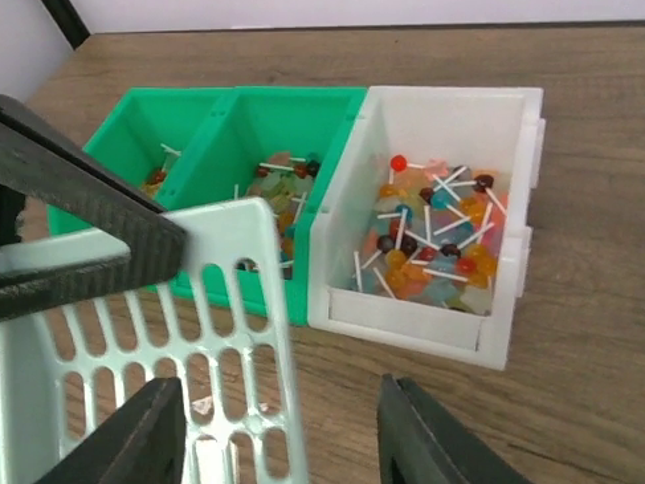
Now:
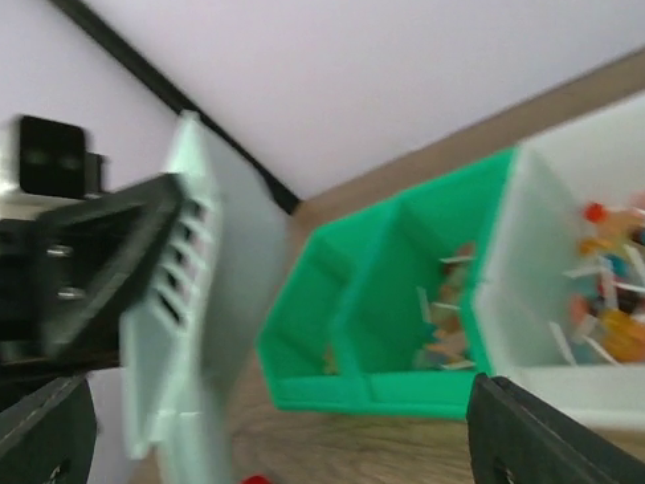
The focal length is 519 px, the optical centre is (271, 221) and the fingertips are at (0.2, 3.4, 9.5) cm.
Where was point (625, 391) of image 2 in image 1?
[405, 322]
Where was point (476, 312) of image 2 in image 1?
[311, 236]
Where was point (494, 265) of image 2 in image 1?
[332, 197]
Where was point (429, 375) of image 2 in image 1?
[241, 275]
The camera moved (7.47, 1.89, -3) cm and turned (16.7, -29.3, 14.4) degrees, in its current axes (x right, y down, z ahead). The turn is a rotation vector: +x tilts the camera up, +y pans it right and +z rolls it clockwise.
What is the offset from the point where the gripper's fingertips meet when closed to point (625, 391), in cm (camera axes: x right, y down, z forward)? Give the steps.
Same point in image 1: (405, 322)
Lens distortion: small
With the camera's turn undone = (405, 322) rotated by (-16.7, 29.3, -14.4) degrees = (876, 468)
Shift in x = 876 - 625 = 251 px
Pixels from centre = 876 - 271 = 605 px
Depth = (focal length * move right - pixels from centre * move ahead) / shift = (519 * 7.47 - 605 * (-3)) / 251 = (3876.93 - (-1815)) / 251 = 5691.93 / 251 = 22.7 cm
Right of the camera ~ 15.7 cm
Down from the camera ~ 7.6 cm
Offset = (right, down, depth) - fingertips = (15.7, 7.6, 22.7) - (0.2, 3.4, 9.5) = (15.5, 4.2, 13.2) cm
Is that point where the fingertips would close? no
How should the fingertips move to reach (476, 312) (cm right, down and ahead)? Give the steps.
Same point in image 1: (311, 236)
Lens distortion: small
With the camera's turn undone = (311, 236) rotated by (-16.7, 29.3, -14.4) degrees = (654, 361)
Shift in x = 654 - 476 = 178 px
Pixels from centre = 654 - 271 = 383 px
Depth = (focal length * move right - pixels from centre * move ahead) / shift = (519 * 7.47 - 383 * (-3)) / 178 = (3876.93 - (-1149)) / 178 = 5025.93 / 178 = 28.2 cm
Right of the camera = (x - centre x) * depth / focal length = (476 - 271) * 28.2 / 519 = 11.1 cm
Down from the camera = (y - centre y) * depth / focal length = (312 - 221) * 28.2 / 519 = 4.9 cm
Offset = (right, down, depth) - fingertips = (11.1, 4.9, 28.2) - (0.2, 3.4, 9.5) = (10.9, 1.5, 18.7) cm
Is that point where the fingertips would close? no
